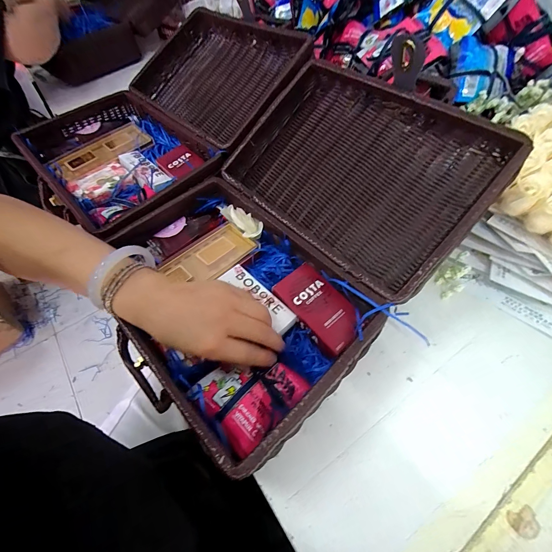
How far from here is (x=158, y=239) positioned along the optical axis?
0.376m

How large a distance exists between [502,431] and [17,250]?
1.694ft

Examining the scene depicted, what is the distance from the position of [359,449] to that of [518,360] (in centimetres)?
21.9

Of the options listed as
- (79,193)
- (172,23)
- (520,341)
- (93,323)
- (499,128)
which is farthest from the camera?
(93,323)

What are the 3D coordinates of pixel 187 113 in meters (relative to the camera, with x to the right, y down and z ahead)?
(-0.167, -0.309, 0.540)

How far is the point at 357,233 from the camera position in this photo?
368 mm

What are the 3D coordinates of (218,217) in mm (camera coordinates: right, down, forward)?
(-84, -86, 413)

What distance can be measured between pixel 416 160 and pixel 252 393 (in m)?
0.343

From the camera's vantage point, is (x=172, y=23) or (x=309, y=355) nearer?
(x=309, y=355)

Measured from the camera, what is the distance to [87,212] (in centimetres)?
41.6

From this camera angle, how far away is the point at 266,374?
0.977 feet

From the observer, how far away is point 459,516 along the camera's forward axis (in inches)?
10.49

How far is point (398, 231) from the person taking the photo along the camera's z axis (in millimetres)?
352

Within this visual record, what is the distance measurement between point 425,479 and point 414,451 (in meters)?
0.024

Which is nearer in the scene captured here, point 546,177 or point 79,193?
point 546,177

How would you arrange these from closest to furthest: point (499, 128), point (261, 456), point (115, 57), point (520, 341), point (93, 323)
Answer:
point (261, 456), point (499, 128), point (520, 341), point (115, 57), point (93, 323)

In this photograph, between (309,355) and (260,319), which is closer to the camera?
(260,319)

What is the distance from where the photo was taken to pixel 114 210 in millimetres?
418

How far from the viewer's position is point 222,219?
0.416 meters

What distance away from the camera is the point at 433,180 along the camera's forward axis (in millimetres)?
351

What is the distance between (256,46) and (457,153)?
399 mm

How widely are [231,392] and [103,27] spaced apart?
988mm

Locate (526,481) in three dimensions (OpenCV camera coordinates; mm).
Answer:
(243, 199, 276)
